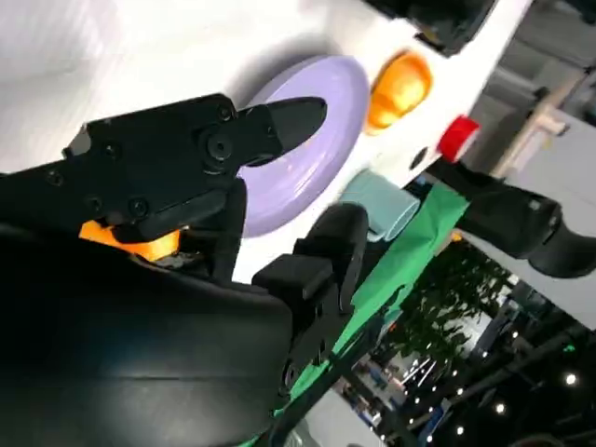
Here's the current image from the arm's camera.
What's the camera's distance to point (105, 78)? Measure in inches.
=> 8 inches.
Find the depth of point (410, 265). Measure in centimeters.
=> 111 centimeters.
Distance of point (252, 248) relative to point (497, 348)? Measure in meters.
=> 5.22 meters.
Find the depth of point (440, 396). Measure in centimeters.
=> 495 centimeters.
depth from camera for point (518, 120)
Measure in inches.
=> 81 inches.
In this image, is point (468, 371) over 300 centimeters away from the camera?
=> Yes.
